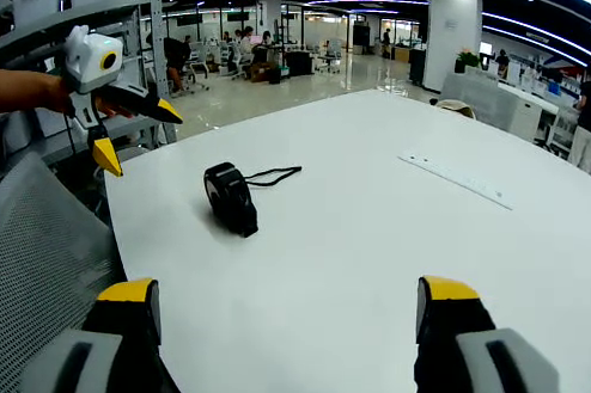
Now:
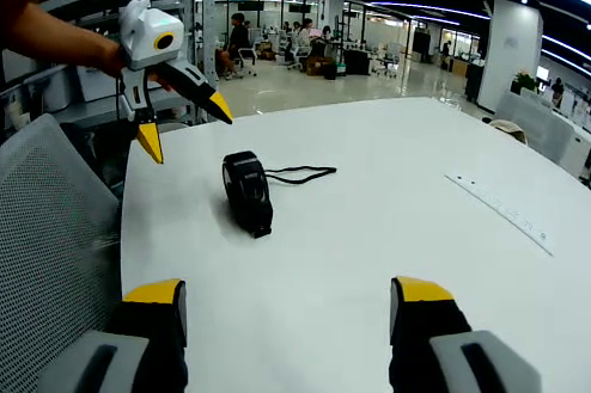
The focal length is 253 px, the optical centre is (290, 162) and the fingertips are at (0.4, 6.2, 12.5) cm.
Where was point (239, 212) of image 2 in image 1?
[226, 217]
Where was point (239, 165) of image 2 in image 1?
[222, 175]
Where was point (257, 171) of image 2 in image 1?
[239, 178]
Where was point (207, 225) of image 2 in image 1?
[198, 232]
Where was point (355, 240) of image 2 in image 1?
[333, 226]
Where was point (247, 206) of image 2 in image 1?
[233, 210]
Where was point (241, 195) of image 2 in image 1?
[227, 201]
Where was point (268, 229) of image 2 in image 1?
[255, 229]
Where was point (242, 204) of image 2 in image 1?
[228, 210]
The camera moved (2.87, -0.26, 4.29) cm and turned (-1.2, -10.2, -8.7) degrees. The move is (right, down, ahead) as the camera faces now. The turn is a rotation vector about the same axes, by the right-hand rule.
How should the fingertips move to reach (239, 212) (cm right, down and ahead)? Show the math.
Match in image 1: (226, 217)
Lens distortion: small
Without the rotation = (226, 217) rotated by (1.2, 10.2, 8.7) degrees = (265, 203)
Shift in x = 265 - 239 = 26 px
Pixels from centre = 265 - 290 = -25 px
Depth = (focal length · move right - pixels from centre · move ahead) / shift = (253 · 2.87 - (-25) · 4.29) / 26 = (726.11 - (-107.25)) / 26 = 833.36 / 26 = 32.1 cm
Right of the camera = (x - centre x) · depth / focal length = (239 - 290) · 32.1 / 253 = -6.5 cm
Down from the camera = (y - centre y) · depth / focal length = (212 - 162) · 32.1 / 253 = 6.3 cm
From the fingertips = (right, down, depth) - fingertips = (-6.5, 6.3, 32.1) - (0.4, 6.2, 12.5) = (-6.9, 0.1, 19.6) cm
Between the fingers? no
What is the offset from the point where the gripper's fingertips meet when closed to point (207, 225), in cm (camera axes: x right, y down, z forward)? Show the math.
Match in image 1: (198, 232)
Lens distortion: too large to triangulate
Depth by eye ≈ 32.1 cm
Right of the camera ≈ -11.1 cm
Down from the camera ≈ 8.5 cm
From the fingertips = (right, down, depth) - fingertips = (-11.1, 8.5, 32.1) - (0.4, 6.2, 12.5) = (-11.5, 2.3, 19.6) cm
Between the fingers? no
